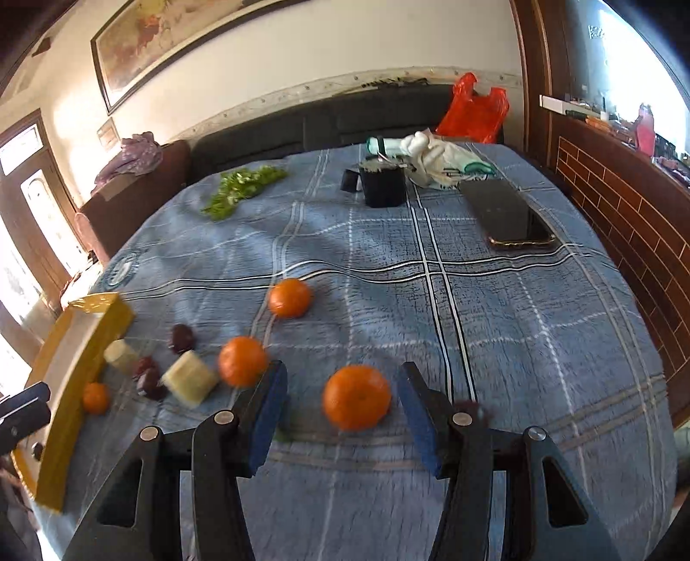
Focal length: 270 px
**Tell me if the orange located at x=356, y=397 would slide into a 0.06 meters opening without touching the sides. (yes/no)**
Yes.

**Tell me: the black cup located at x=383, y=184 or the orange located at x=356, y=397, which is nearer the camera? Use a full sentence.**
Checking the black cup located at x=383, y=184 against the orange located at x=356, y=397, the one with less depth is the orange.

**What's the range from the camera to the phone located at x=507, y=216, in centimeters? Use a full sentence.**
Seen from the camera, the phone located at x=507, y=216 lies at a depth of 23.4 centimeters.

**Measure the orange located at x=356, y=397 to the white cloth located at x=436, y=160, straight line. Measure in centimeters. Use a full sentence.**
In the real scene, the orange located at x=356, y=397 and the white cloth located at x=436, y=160 are separated by 31.1 centimeters, point to point.

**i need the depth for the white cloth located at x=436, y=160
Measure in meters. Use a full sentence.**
From the lens, the white cloth located at x=436, y=160 is about 0.300 meters away.

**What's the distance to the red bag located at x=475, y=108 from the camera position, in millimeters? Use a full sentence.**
From the lens, the red bag located at x=475, y=108 is about 703 millimeters away.

